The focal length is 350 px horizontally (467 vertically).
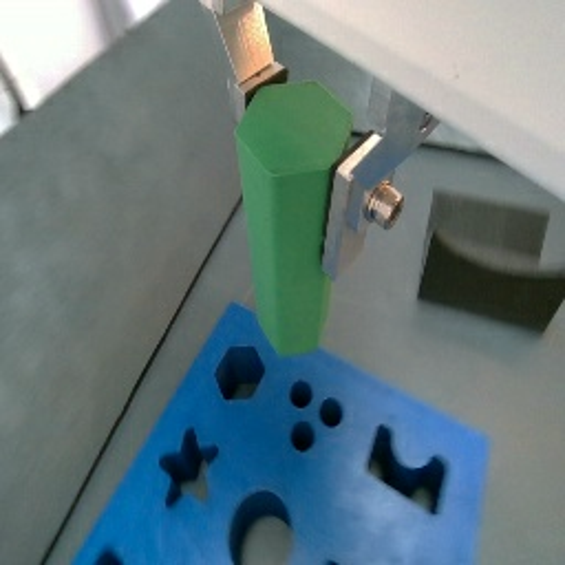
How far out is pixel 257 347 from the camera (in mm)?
305

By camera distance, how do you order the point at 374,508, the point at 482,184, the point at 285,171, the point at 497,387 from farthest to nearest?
the point at 482,184
the point at 497,387
the point at 374,508
the point at 285,171

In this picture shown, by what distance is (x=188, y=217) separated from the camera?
42.8 centimetres

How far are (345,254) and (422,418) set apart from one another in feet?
0.583

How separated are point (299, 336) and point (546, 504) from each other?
24.3 centimetres

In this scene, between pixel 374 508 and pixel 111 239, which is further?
pixel 111 239

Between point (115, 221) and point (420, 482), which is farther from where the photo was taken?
point (115, 221)

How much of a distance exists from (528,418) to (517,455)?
0.103 ft

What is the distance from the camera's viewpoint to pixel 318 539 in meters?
0.225

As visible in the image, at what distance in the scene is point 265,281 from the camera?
152 mm

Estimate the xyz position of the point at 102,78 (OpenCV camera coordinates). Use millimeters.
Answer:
(-196, -176, 388)

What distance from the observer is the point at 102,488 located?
1.005 feet

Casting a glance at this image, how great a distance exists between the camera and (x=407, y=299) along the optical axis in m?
0.379

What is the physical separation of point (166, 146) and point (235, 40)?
0.334 meters

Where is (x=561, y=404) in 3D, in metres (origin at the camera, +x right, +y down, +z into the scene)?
(0.253, 0.080, 0.303)

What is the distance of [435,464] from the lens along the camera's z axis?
0.820ft

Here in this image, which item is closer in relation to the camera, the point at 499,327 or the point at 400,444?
the point at 400,444

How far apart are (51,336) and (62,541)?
0.131m

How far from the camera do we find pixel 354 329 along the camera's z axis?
0.366m

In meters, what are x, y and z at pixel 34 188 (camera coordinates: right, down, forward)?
(-0.226, -0.068, 0.321)

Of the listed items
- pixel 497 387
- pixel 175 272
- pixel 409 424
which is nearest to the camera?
pixel 409 424

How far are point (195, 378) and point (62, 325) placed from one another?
13.3 centimetres

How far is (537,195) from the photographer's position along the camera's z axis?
1.450 ft
